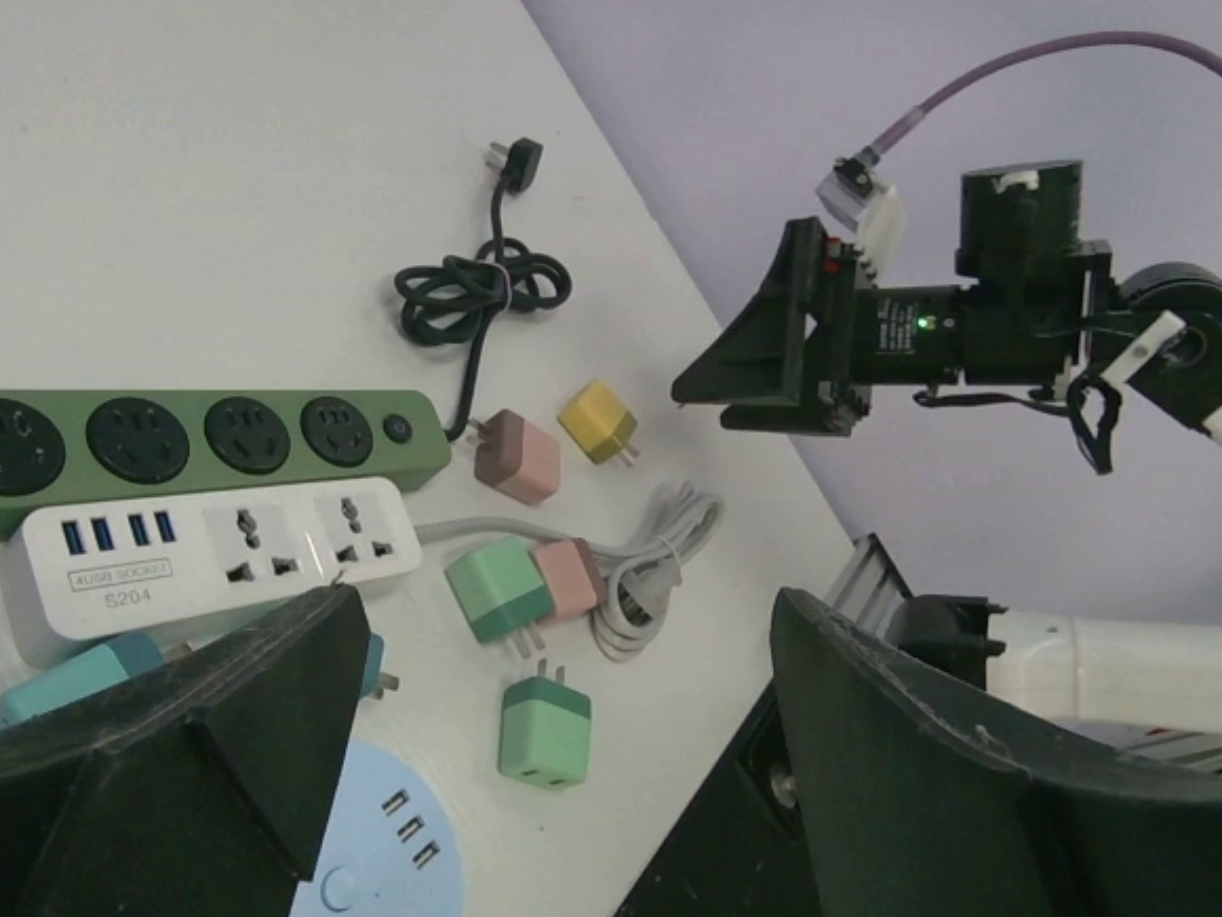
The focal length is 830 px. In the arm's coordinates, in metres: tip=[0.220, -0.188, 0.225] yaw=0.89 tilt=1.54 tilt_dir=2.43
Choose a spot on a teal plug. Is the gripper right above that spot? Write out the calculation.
Teal plug: pixel (496, 582)
Going straight down, the gripper lands at: (127, 828)
Error right in the image ≈ 0.126 m
Error up in the image ≈ 0.141 m
Image right, in the arm's axes = (cos(yaw), sin(yaw)) = (cos(0.89), sin(0.89)) = (0.629, 0.777)
Image up, in the arm's axes = (-sin(yaw), cos(yaw)) = (-0.777, 0.629)
Move = error right × image right + error up × image up = 0.126 × (0.629, 0.777) + 0.141 × (-0.777, 0.629) = (-0.030, 0.187) m
Goal = tip + move = (0.220, -0.188) + (-0.030, 0.187) = (0.190, -0.001) m
Length of the move = √((-0.030)² + 0.187²) = 0.189 m
Lined up (within 0.02 m)? 0.189 ≥ 0.02, so no
